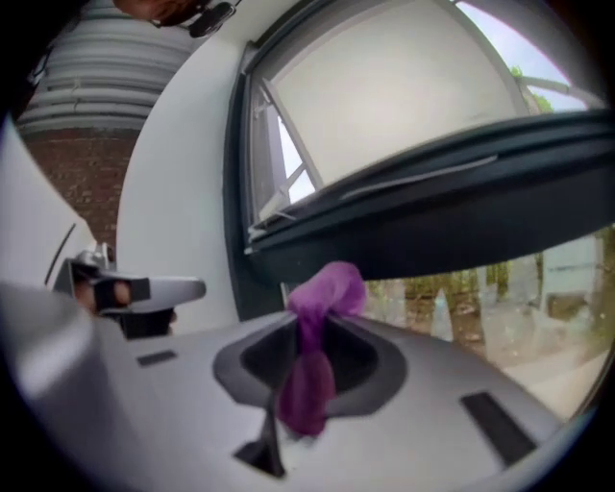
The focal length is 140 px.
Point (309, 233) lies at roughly 7.3 inches from the camera.
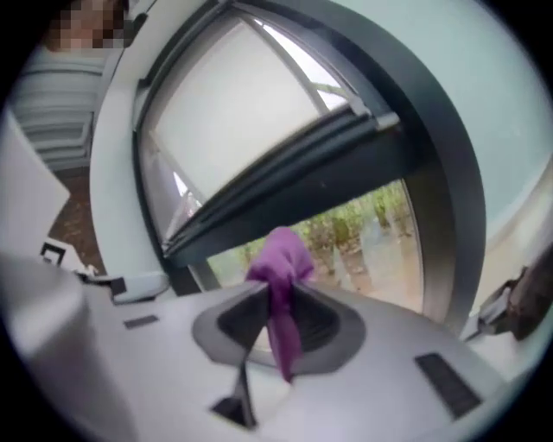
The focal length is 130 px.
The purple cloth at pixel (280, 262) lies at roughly 4.1 inches from the camera.
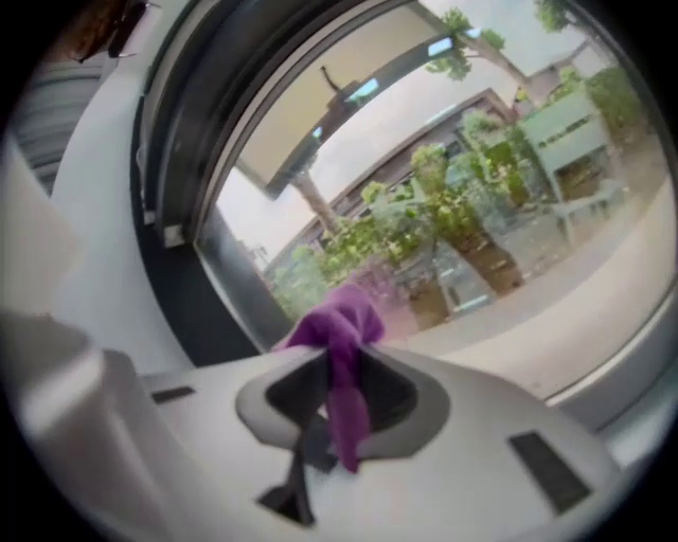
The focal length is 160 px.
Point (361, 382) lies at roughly 3.8 inches from the camera.
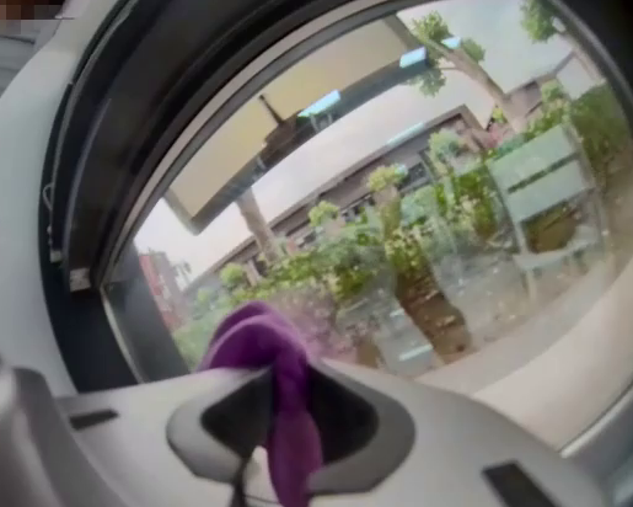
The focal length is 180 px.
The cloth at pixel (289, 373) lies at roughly 3.6 inches from the camera.
